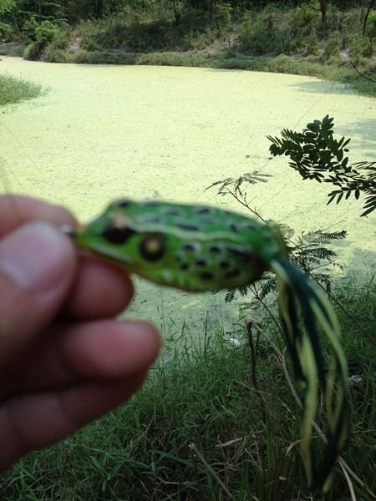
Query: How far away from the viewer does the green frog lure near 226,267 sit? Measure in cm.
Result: 20.0
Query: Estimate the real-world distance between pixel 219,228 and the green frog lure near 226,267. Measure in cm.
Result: 1.2
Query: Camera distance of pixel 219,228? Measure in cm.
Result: 20.1
